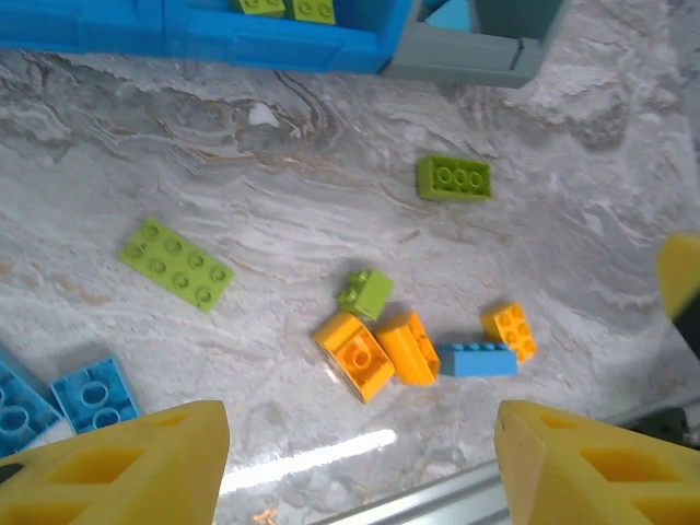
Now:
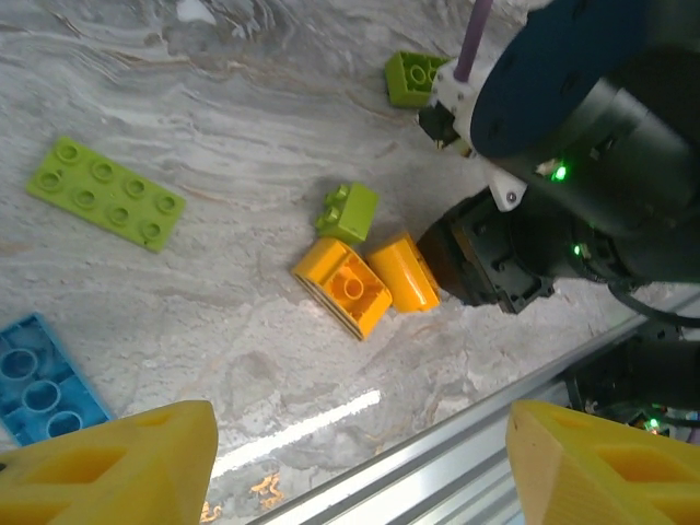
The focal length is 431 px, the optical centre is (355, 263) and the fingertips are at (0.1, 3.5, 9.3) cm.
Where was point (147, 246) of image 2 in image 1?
[199, 306]
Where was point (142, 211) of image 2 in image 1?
[199, 279]
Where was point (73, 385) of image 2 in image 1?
[129, 413]
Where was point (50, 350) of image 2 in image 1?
[117, 383]
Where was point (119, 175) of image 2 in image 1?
[186, 250]
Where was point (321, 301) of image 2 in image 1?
[333, 365]
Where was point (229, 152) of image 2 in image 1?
[274, 233]
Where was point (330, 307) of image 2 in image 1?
[340, 372]
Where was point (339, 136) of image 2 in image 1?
[369, 222]
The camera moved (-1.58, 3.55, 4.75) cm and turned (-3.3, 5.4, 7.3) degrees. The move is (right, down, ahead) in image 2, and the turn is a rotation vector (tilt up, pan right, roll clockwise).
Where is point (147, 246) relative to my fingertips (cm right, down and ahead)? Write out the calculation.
Match in image 1: (199, 306)
Lens distortion: small
With the camera's turn undone = (199, 306) rotated by (3.3, -5.4, -7.3) degrees = (158, 305)
Shift in y = 305 - 246 = 59 px
Pixels from centre = 305 - 263 = 42 px
Depth = (focal length * move down - pixels from centre * move ahead) / shift = (431 * 3.55 - 42 * 4.75) / 59 = (1530.05 - 199.5) / 59 = 1330.55 / 59 = 22.6 cm
Right of the camera = (x - centre x) * depth / focal length = (147 - 355) * 22.6 / 431 = -10.9 cm
Down from the camera = (y - centre y) * depth / focal length = (246 - 263) * 22.6 / 431 = -0.9 cm
Offset = (right, down, depth) - fingertips = (-10.9, -0.9, 22.6) - (0.1, 3.5, 9.3) = (-11.0, -4.4, 13.3) cm
Between the fingers? no
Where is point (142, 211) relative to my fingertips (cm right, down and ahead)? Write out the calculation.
Match in image 1: (199, 279)
Lens distortion: small
With the camera's turn undone = (199, 279) rotated by (3.3, -5.4, -7.3) degrees = (154, 277)
Shift in y = 277 - 211 = 66 px
Pixels from centre = 277 - 263 = 14 px
Depth = (focal length * move down - pixels from centre * move ahead) / shift = (431 * 3.55 - 14 * 4.75) / 66 = (1530.05 - 66.5) / 66 = 1463.55 / 66 = 22.2 cm
Right of the camera = (x - centre x) * depth / focal length = (142 - 355) * 22.2 / 431 = -11.0 cm
Down from the camera = (y - centre y) * depth / focal length = (211 - 263) * 22.2 / 431 = -2.7 cm
Offset = (right, down, depth) - fingertips = (-11.0, -2.7, 22.2) - (0.1, 3.5, 9.3) = (-11.1, -6.2, 12.9) cm
Between the fingers? no
